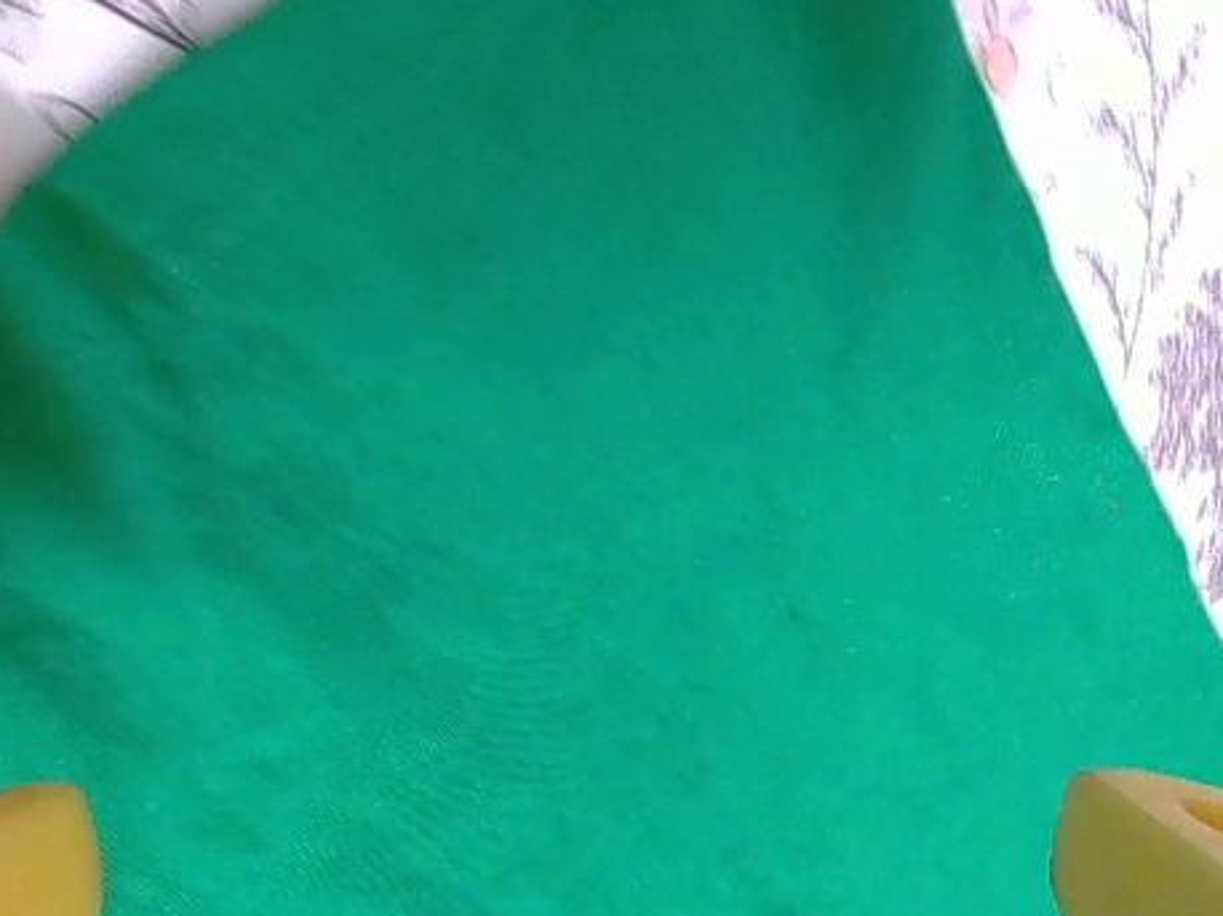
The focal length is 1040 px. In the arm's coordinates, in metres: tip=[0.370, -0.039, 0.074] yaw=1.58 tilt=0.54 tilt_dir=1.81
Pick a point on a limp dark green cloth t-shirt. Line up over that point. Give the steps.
Limp dark green cloth t-shirt: at (519, 463)
Where the gripper would land: (354, 580)
Offset right in the image ~ 0.025 m
Offset up in the image ~ 0.012 m
Image right, in the arm's axes = (cos(yaw), sin(yaw)) = (cos(1.58), sin(1.58)) = (-0.009, 1.000)
Image up, in the arm's axes = (-sin(yaw), cos(yaw)) = (-1.000, -0.009)
Move = offset right * image right + offset up * image up = 0.025 * (-0.009, 1.000) + 0.012 * (-1.000, -0.009) = (-0.012, 0.025) m
New position = tip + move = (0.370, -0.039) + (-0.012, 0.025) = (0.358, -0.014) m
Length of the move = sqrt((-0.012)**2 + 0.025**2) = 0.028 m
Already lined up (within 0.02 m)? 0.028 >= 0.02, so no
